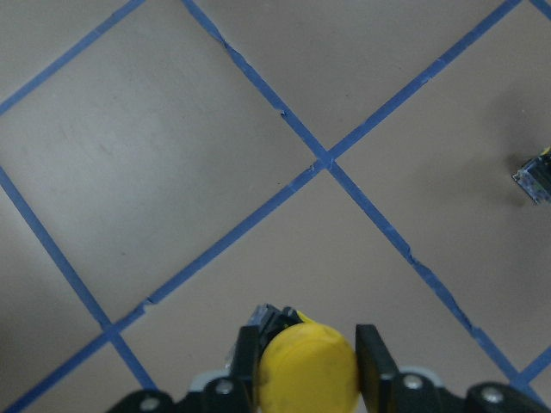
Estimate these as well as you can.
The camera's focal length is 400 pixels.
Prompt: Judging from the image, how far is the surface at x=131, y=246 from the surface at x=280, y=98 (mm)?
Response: 189mm

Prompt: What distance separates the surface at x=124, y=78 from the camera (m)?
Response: 0.376m

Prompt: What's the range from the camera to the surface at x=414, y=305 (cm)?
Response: 33.2cm

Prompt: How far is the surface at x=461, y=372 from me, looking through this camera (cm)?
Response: 32.2cm

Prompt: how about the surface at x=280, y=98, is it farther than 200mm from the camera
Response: Yes

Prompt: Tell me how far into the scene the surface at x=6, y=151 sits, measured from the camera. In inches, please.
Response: 14.8in

